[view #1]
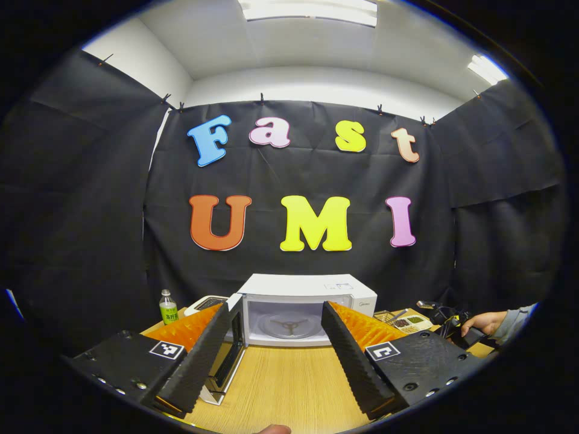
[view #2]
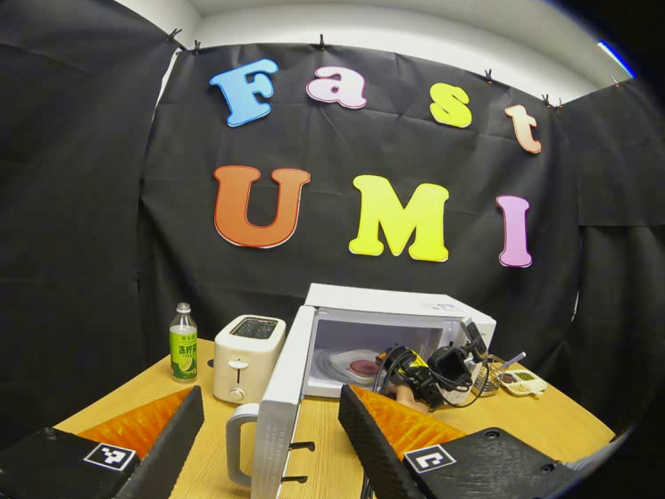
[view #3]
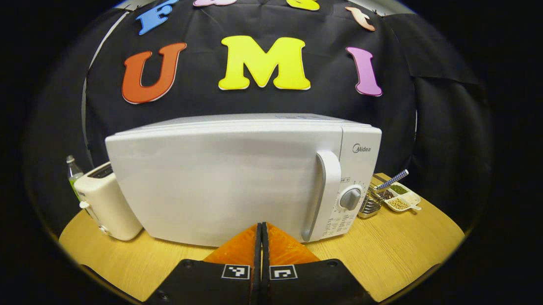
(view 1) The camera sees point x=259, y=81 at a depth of 108.9 centimetres.
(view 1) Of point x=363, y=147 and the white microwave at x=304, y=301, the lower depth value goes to the white microwave at x=304, y=301.
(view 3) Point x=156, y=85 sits 42.4 centimetres from the camera.
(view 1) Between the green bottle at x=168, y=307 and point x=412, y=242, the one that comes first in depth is the green bottle at x=168, y=307.
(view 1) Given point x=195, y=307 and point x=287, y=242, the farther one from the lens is point x=287, y=242.
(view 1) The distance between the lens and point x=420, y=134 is 95.4 centimetres.
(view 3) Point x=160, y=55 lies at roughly 39.0 centimetres from the camera.
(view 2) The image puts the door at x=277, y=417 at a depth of 17.6 centimetres.
